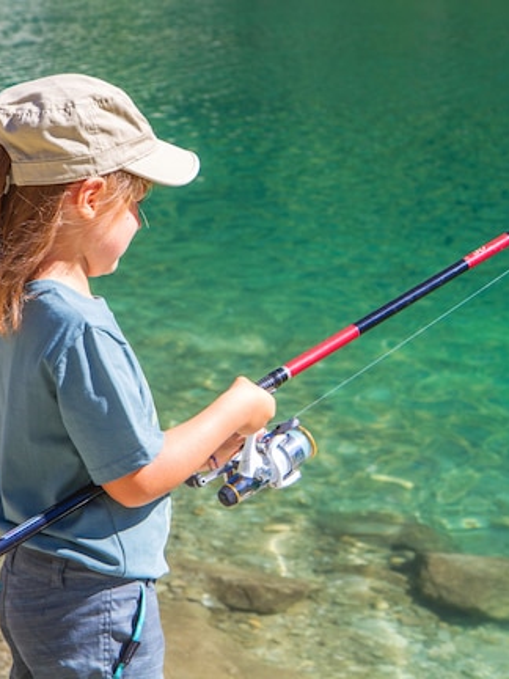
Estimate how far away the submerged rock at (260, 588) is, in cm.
409.4
